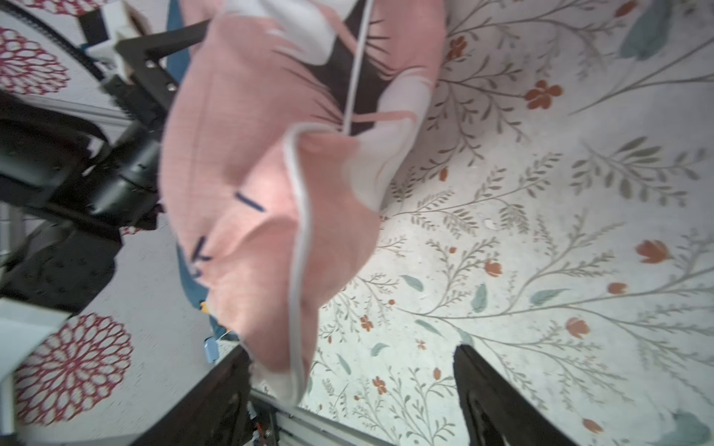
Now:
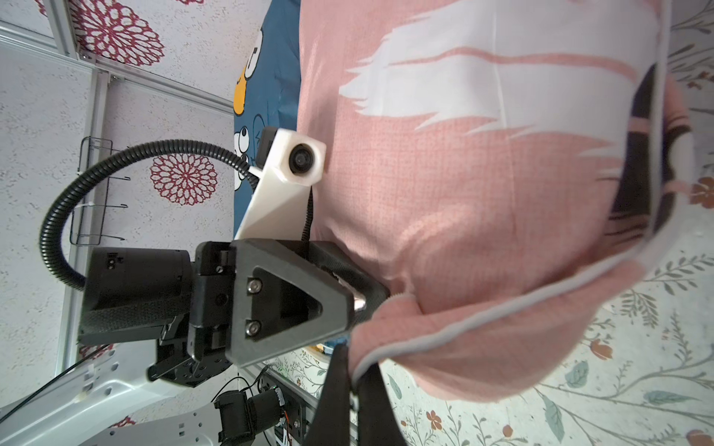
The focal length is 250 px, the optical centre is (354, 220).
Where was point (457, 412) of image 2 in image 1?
[396, 370]
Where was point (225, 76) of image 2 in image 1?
hidden
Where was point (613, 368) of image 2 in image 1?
[504, 283]
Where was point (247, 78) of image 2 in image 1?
hidden
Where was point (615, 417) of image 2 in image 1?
[513, 328]
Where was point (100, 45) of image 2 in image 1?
out of view
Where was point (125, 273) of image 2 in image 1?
moved
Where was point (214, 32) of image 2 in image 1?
hidden
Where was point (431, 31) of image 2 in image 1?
out of view
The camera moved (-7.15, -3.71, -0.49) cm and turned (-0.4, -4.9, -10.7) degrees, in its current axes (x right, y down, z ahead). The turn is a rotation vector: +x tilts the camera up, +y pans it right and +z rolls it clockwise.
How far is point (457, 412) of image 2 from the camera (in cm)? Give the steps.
Same point in image 1: (396, 370)
Lens distortion: small, but non-square pixels can throw off triangulation
Estimated depth ≈ 26.6 cm
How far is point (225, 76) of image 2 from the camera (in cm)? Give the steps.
Same point in image 1: hidden, so can't triangulate
Estimated depth ≈ 73.5 cm
